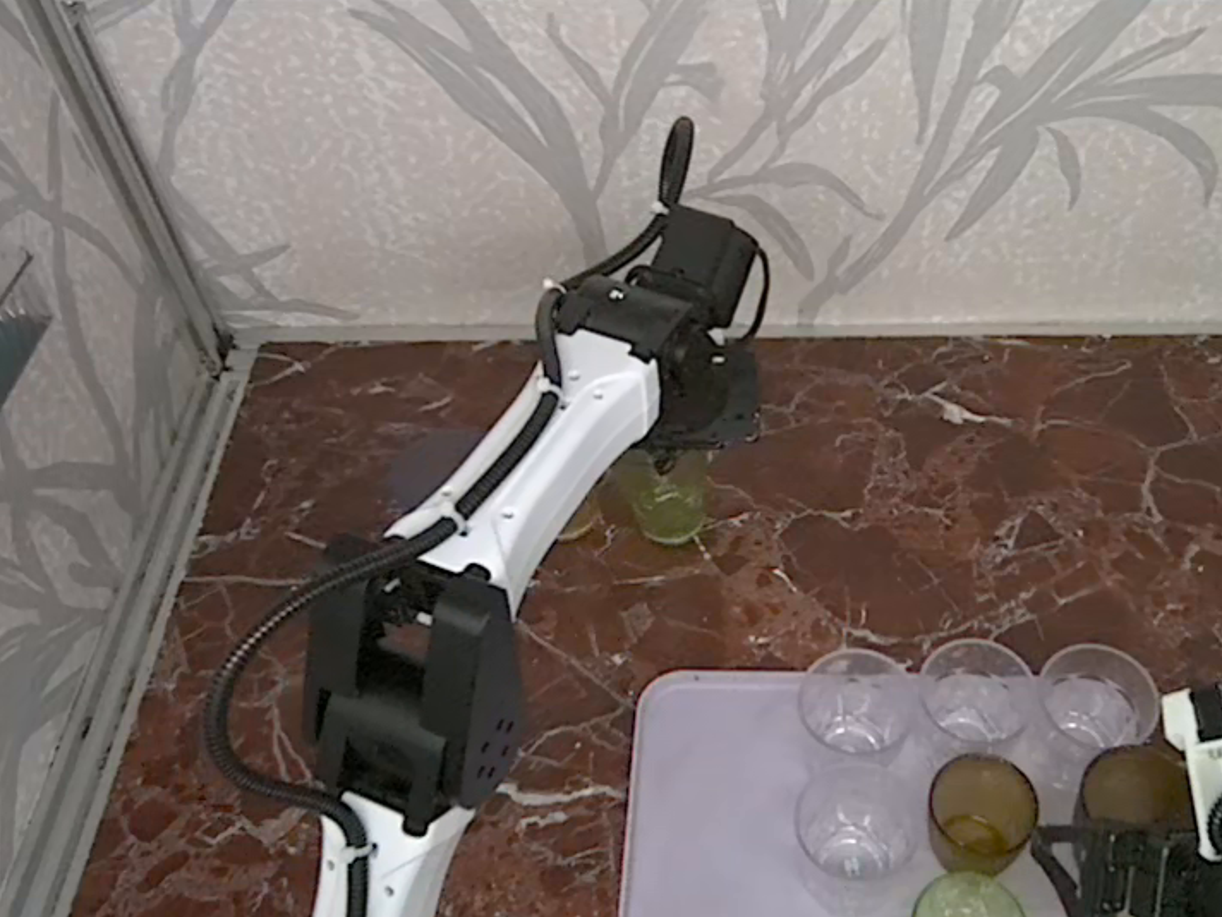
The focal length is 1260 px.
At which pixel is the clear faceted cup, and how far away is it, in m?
(1104, 694), 0.940 m
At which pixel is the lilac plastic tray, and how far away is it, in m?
(773, 864), 0.900 m
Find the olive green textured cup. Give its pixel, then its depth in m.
(979, 814), 0.906 m
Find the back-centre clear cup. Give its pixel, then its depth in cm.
(975, 692), 94.0 cm
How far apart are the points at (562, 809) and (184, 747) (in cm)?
29.8
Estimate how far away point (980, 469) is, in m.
1.140
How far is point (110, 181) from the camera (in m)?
1.091
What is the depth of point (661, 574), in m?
1.067
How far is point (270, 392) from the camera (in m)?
1.201
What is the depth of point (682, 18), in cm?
102.6
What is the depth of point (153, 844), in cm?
91.3
